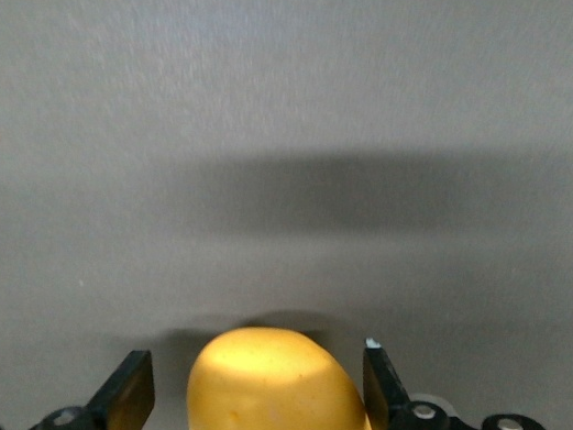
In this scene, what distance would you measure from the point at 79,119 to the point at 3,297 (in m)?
0.080

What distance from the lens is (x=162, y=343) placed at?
173 mm

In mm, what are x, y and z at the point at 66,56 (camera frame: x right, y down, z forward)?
(-78, -56, 151)

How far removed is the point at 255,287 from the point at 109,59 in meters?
0.099

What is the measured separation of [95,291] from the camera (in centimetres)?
16.9

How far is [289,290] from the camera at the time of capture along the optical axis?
0.549 ft

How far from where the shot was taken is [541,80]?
15.0 cm

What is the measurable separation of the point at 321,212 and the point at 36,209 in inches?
4.30

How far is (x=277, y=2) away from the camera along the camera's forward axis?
5.76 inches

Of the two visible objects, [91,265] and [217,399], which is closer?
[217,399]

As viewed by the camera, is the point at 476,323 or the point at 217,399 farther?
the point at 476,323

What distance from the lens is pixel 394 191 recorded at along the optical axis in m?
0.158

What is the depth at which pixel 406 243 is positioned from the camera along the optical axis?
0.162 m

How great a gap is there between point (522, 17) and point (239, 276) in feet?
0.449

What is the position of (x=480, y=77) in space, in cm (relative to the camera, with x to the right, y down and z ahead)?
(6.8, -4.8, 15.0)

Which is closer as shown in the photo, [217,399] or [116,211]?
[217,399]

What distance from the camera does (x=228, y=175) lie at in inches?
6.25

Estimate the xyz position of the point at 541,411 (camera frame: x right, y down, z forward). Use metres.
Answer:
(0.107, 0.083, 0.176)

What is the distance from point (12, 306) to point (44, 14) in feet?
0.370

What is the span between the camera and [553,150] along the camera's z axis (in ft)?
0.506
